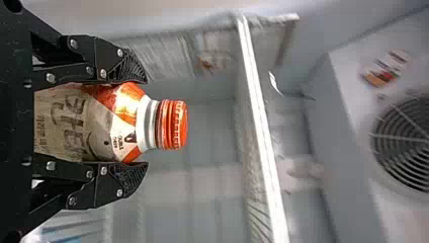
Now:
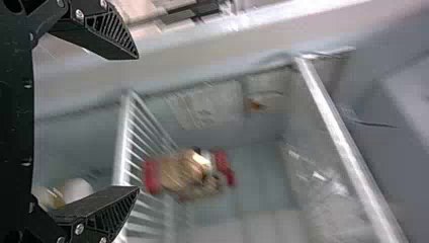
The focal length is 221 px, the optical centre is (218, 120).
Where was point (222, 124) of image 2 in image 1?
[174, 79]
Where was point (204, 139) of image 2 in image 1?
[159, 93]
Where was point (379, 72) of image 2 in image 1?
[326, 45]
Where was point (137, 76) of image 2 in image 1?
[73, 20]
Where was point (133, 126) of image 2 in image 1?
hidden
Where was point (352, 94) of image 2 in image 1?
[301, 64]
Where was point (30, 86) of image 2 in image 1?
on the gripper
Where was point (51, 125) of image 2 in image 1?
out of view
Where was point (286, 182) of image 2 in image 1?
[234, 140]
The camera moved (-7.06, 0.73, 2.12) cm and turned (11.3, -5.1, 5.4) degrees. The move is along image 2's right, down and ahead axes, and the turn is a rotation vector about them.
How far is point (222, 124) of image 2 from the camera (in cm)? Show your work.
Match in image 1: (174, 79)
Lens distortion: small
With the camera's turn undone = (174, 79) rotated by (-11.3, 5.1, -5.4) degrees = (193, 127)
Parallax in x = 193 − 222 = -29 px
Pixels from centre = 193 − 218 = -25 px
Depth = (focal length × move right − pixels from centre × move ahead) ÷ parallax = (221 × (-7.06) − (-25) × 2.12) ÷ (-29) = (-1560.26 − (-53)) ÷ (-29) = -1507.26 ÷ (-29) = 52.0 cm
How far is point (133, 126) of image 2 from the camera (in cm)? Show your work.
Match in image 1: hidden, so can't triangulate
Estimated depth ≈ 35.9 cm
